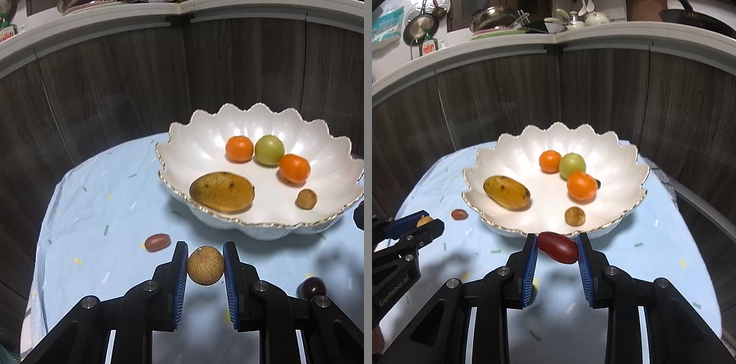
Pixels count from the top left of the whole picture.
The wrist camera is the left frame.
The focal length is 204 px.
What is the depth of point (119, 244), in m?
0.230
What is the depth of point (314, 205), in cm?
23.4
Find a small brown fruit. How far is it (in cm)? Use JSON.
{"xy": [306, 199], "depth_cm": 22.9}
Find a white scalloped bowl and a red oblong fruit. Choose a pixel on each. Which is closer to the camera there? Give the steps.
White scalloped bowl: pixel (194, 136), depth ≈ 32.6 cm
Red oblong fruit: pixel (158, 242), depth ≈ 22.1 cm
Compare the depths: 22.1 < 32.6
Closer: red oblong fruit
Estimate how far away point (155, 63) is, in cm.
48.8
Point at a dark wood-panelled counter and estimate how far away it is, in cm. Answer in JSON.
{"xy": [108, 80], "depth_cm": 40.7}
